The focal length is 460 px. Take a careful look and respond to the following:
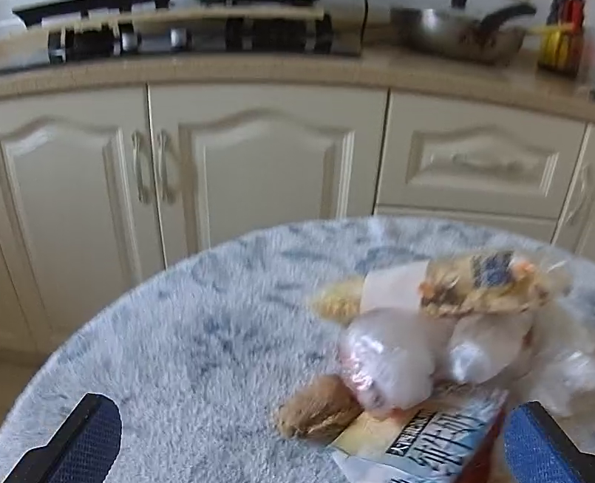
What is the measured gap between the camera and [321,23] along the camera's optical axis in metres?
0.98

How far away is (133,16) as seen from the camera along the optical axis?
0.79 meters

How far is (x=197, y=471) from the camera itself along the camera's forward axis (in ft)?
0.70

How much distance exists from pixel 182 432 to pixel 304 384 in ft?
0.25

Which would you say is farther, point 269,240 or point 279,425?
point 269,240

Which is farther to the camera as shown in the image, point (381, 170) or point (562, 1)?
point (562, 1)

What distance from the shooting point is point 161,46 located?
0.83m

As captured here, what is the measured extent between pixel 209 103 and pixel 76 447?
2.469 feet

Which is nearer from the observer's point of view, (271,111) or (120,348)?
(120,348)

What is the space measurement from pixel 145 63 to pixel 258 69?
0.643ft

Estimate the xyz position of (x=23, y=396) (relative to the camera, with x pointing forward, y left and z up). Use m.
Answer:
(0.241, 0.171, -0.093)

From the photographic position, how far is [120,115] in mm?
781

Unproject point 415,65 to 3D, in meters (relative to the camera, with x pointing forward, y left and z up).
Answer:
(0.799, -0.214, 0.329)

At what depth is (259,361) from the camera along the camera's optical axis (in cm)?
28.3

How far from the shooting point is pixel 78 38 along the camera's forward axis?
898 mm

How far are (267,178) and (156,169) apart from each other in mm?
211

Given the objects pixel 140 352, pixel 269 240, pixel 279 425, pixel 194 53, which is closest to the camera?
pixel 279 425

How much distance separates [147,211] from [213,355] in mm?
662

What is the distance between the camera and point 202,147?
0.82 meters

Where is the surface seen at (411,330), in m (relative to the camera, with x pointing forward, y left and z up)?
(0.236, -0.060, -0.046)

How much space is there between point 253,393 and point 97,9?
864 millimetres

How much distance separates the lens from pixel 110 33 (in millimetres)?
871

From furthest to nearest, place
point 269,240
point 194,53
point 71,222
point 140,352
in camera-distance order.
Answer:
point 71,222 → point 194,53 → point 269,240 → point 140,352
